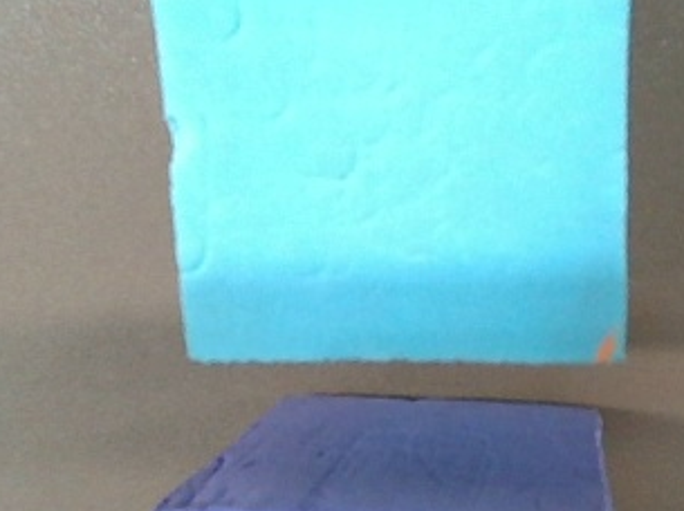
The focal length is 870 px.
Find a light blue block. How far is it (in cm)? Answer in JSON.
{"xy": [393, 23], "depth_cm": 10.1}
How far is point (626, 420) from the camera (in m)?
0.167
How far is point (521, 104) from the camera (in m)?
0.101
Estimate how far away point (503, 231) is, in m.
0.105
